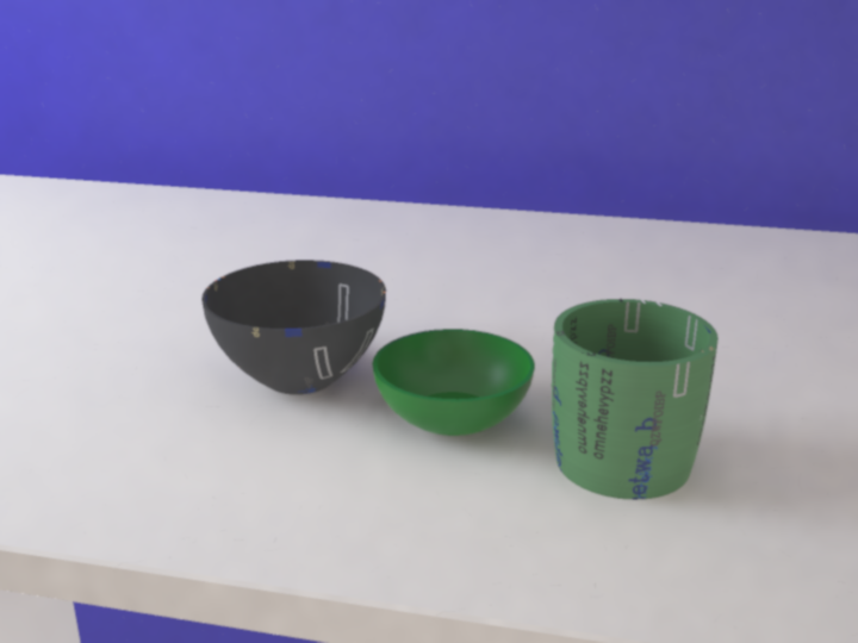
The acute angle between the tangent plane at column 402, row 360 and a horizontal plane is 69°.
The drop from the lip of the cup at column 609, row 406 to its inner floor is 81 mm.
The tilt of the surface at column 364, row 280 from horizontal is 84°.
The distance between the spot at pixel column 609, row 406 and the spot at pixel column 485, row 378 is 141 mm.
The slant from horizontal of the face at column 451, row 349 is 69°.
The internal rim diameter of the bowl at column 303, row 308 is 115 mm.
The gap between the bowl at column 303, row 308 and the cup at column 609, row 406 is 122 mm.
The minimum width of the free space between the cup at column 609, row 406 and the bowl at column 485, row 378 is 18 mm.
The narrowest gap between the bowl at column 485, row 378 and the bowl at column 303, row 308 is 10 mm.
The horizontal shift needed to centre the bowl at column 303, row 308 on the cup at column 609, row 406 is 226 mm.
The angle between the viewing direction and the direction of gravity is 66°.
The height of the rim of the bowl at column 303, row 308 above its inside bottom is 60 mm.
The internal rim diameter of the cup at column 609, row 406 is 79 mm.
